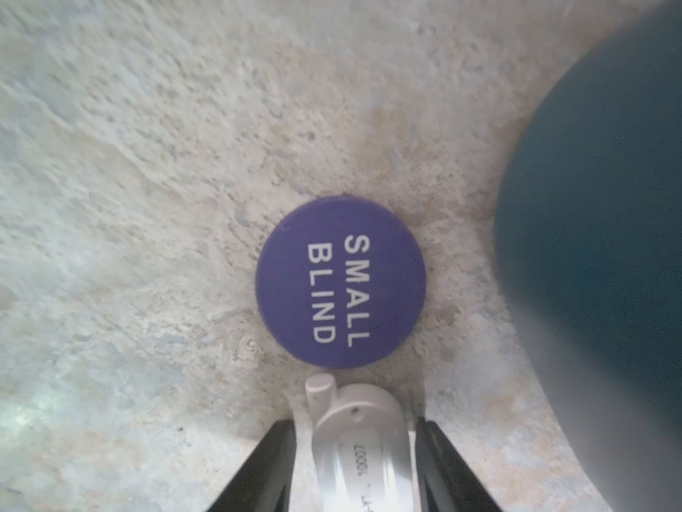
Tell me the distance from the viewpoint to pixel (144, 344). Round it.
3in
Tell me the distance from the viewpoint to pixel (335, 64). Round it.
3in
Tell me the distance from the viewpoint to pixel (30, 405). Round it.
3in
